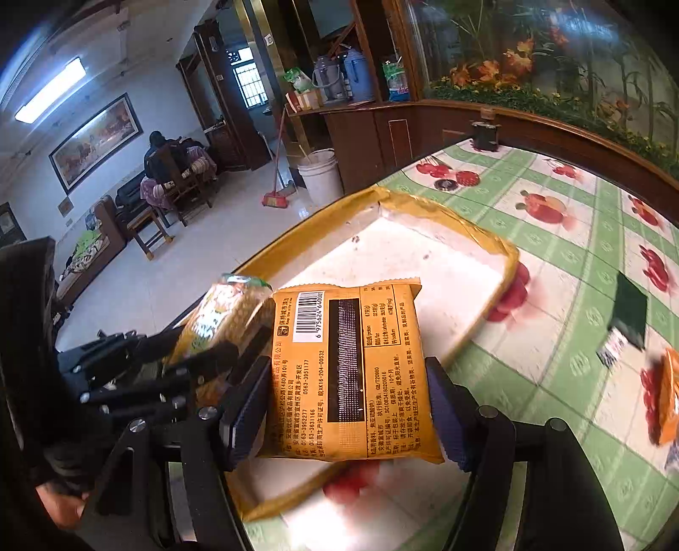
The spot at <522, 208> sits 28 centimetres from the camera.
The distance between the lens and the spot at <204, 337> is 16 centimetres.
Along the optical axis, the spot at <156, 149> is offset behind the spot at <356, 351> by 196 centimetres.
Of the two, the spot at <141, 219> and the spot at <565, 239>, the one nearest the camera is the spot at <565, 239>.
The estimated depth of the spot at <550, 222> from the camera is 25 centimetres.
Straight-line distance, the spot at <356, 351> to the spot at <204, 337>: 11 centimetres.
